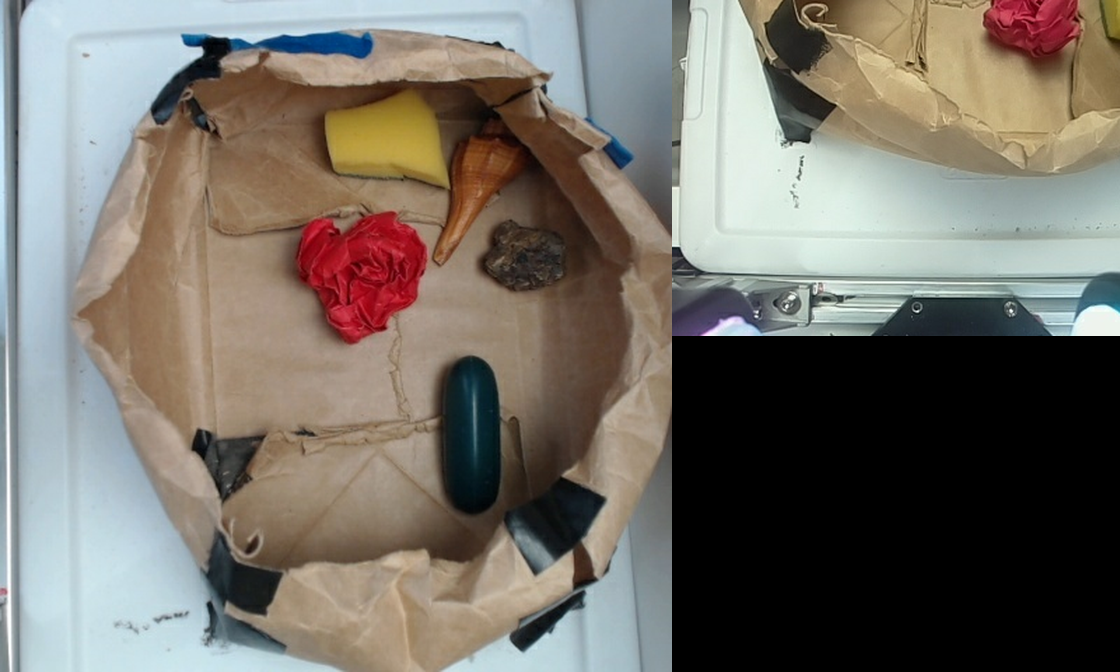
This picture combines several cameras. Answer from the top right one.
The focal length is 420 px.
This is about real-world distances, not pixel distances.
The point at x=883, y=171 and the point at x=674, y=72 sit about 23.7 centimeters from each other.
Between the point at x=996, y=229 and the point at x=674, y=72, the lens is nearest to the point at x=996, y=229.
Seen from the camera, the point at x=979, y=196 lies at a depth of 27.8 centimeters.
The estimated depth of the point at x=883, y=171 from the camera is 28.3 centimeters.
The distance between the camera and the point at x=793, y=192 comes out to 28.5 centimeters.
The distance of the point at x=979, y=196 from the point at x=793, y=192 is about 12.5 centimeters.
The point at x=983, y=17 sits 28.4 centimeters from the camera.
